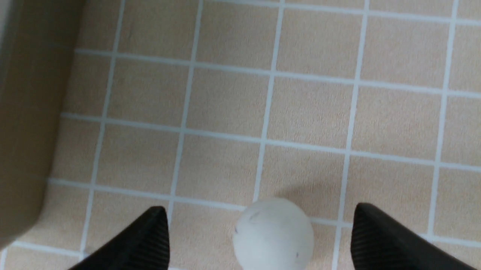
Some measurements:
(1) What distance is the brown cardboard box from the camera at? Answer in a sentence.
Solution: Measured from the camera, the brown cardboard box is 15.7 centimeters away.
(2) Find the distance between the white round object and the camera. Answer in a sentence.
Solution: The depth of the white round object is 15.3 centimeters.
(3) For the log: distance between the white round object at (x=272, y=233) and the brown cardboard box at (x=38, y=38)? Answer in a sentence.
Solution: The 3D distance between the white round object at (x=272, y=233) and the brown cardboard box at (x=38, y=38) comes to 13.9 centimeters.
